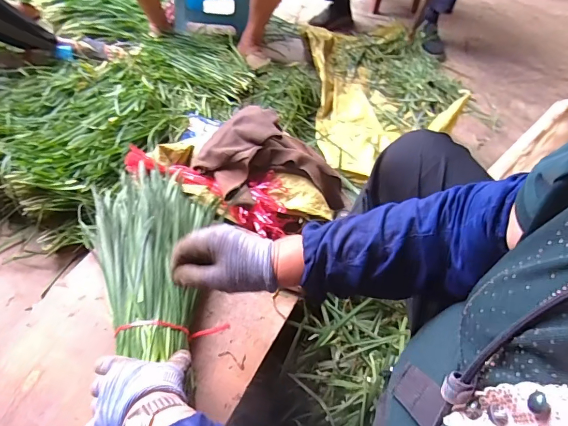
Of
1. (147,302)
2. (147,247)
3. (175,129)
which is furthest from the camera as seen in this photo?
(175,129)

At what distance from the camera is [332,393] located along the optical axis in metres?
0.673

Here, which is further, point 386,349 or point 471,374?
point 386,349

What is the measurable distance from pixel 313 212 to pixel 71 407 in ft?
1.644

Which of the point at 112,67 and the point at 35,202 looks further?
the point at 112,67

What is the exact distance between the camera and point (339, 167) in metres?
1.169

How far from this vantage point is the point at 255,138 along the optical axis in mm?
758

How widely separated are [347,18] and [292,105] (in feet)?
2.871

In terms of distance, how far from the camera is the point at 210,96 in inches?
51.22

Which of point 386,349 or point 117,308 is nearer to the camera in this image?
point 117,308

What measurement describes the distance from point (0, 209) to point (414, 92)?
4.536 feet

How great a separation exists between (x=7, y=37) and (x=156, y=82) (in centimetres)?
48.8

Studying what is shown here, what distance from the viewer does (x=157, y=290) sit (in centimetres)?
52.5

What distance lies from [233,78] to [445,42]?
40.93 inches

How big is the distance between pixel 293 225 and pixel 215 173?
0.609ft

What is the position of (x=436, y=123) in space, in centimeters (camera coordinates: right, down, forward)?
(47.1, -27.7, 124.0)

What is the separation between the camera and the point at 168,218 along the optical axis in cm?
60.6

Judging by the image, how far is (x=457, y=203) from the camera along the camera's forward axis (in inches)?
15.62

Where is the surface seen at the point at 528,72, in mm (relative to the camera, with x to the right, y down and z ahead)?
(1029, -592, 1723)

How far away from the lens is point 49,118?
1085 millimetres

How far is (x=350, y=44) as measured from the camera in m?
1.700

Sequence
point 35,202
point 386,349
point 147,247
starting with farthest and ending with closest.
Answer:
point 35,202, point 386,349, point 147,247

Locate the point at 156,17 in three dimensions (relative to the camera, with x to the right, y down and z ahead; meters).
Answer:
(-0.486, -0.735, 1.459)
